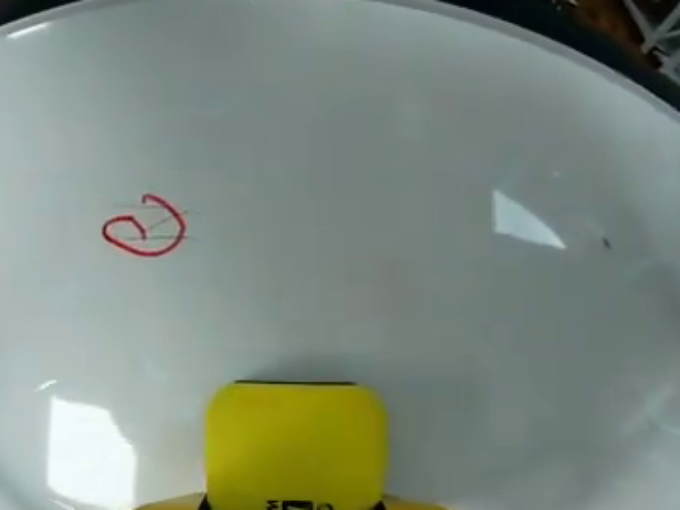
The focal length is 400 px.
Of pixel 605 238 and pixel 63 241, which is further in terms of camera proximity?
pixel 605 238

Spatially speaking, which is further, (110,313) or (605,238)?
(605,238)

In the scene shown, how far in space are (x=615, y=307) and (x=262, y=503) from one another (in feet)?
0.552

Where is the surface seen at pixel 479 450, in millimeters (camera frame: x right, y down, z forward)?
(53, 69, 126)

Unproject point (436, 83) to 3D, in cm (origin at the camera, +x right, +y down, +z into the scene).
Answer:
(4.6, -8.2, 17.3)

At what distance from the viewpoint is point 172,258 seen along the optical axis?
0.439 feet

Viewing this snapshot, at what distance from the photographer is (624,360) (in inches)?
5.72

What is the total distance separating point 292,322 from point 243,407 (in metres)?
0.043

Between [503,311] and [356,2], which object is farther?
[356,2]

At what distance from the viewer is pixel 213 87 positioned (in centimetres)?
15.8

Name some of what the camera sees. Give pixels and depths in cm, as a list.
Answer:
- eraser (291, 454): 9.0 cm

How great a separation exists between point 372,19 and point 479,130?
0.266ft

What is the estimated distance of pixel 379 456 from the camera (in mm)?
92

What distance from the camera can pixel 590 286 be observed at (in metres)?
0.153

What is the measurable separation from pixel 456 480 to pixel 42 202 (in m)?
0.201

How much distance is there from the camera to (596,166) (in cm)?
17.4

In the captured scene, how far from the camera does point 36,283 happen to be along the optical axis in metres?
0.124

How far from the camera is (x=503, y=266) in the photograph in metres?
0.149
